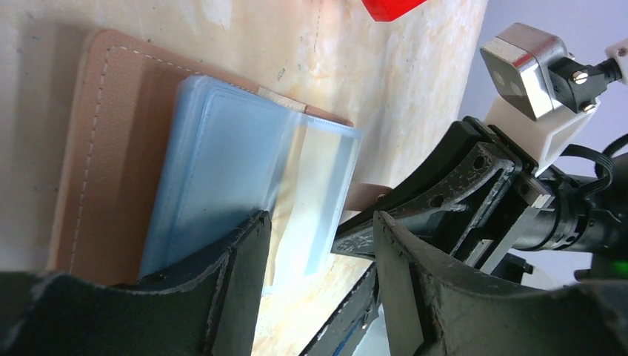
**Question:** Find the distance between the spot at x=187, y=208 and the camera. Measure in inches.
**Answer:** 4.0 inches.

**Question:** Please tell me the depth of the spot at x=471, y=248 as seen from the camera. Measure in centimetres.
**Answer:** 19.8 centimetres.

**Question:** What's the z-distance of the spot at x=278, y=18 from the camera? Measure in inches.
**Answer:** 5.0 inches.

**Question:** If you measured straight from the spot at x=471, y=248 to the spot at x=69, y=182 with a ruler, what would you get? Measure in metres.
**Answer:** 0.202 metres.

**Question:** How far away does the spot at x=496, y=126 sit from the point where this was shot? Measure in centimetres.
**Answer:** 20.6 centimetres.

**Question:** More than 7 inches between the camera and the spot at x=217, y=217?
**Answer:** Nope.

